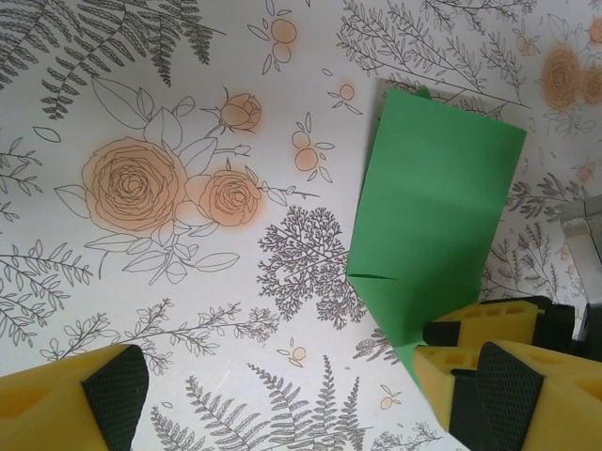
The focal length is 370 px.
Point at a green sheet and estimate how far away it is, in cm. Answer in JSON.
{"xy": [444, 160], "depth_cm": 21.7}
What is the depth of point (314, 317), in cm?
19.7
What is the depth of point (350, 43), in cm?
18.9
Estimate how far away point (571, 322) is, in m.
0.187
